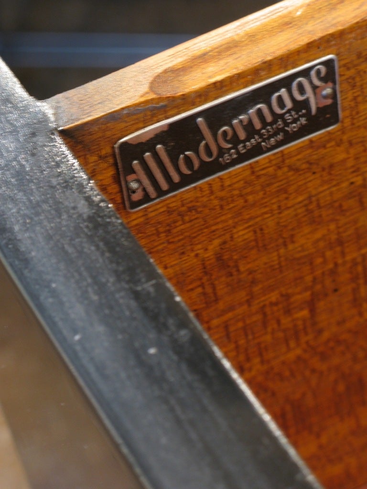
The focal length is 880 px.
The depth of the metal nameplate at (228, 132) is 0.176 m.
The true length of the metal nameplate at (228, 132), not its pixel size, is 0.047 m.
